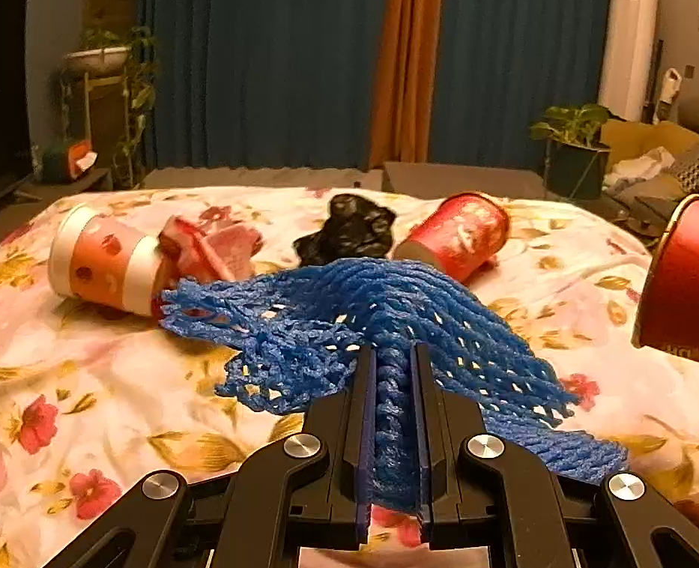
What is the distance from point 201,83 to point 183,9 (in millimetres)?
536

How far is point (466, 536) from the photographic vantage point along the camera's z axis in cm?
6.6

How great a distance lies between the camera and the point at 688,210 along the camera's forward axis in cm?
14.3

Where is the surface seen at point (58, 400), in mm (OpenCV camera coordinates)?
(-178, 73, 230)

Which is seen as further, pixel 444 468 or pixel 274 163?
pixel 274 163

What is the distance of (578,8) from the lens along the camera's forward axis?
2502 mm

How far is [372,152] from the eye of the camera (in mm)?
3028

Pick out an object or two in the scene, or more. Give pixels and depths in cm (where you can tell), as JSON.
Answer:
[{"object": "crumpled black bag", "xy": [349, 235], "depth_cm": 32.8}, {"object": "orange-and-white cup", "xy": [98, 265], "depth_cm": 28.0}, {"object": "blue foam net", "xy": [368, 325]}, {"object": "pink wrapper", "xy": [210, 250], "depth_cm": 28.0}]

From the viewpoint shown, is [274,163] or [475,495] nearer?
[475,495]

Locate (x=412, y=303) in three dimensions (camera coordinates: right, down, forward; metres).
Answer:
(0.018, 0.006, 0.130)

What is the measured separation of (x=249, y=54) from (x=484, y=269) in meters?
2.830

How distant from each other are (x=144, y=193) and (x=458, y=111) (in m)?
2.775

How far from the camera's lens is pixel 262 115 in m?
2.867

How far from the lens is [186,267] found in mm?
282

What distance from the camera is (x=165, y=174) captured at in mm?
2861

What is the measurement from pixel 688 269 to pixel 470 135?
309.2 cm

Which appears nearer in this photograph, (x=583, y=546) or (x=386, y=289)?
(x=583, y=546)

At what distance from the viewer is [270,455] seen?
7.5 cm
